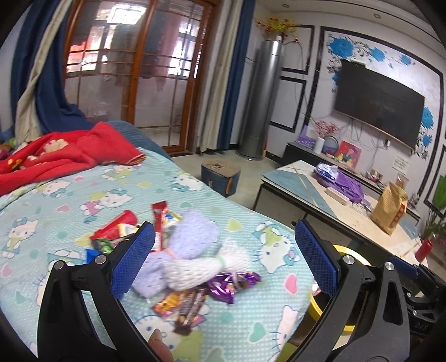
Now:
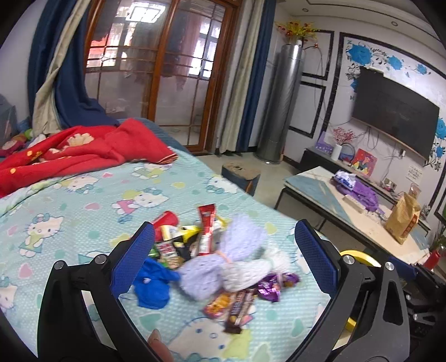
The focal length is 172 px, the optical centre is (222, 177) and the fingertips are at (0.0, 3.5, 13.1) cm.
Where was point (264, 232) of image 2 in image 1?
[217, 229]
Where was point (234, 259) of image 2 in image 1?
[182, 257]
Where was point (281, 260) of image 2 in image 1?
[237, 258]
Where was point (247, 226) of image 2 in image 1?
[200, 223]
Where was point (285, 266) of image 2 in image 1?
[244, 265]
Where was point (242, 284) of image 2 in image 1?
[184, 283]
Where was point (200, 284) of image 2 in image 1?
[145, 281]
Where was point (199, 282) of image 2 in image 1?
[144, 279]
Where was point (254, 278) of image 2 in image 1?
[198, 277]
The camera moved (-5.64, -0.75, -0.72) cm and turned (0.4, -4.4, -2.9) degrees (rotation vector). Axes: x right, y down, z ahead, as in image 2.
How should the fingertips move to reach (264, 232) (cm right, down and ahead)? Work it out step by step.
In image 1: (217, 229)
Lens distortion: too large to triangulate
Depth by eye ~ 24.6 cm
Right of the camera ~ 6.3 cm
Down from the camera ~ 8.4 cm
Offset = (right, down, depth) - fingertips = (6.3, 8.4, 24.6) - (0.0, 3.5, 13.1) = (6.3, 4.9, 11.5) cm
Between the fingers? no
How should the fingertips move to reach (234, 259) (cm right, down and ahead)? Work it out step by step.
In image 1: (182, 257)
Lens distortion: too large to triangulate
Depth by eye ~ 20.7 cm
Right of the camera ~ 1.5 cm
Down from the camera ~ 10.8 cm
Offset = (right, down, depth) - fingertips = (1.5, 10.8, 20.7) - (0.0, 3.5, 13.1) = (1.5, 7.3, 7.6) cm
Between the fingers? no
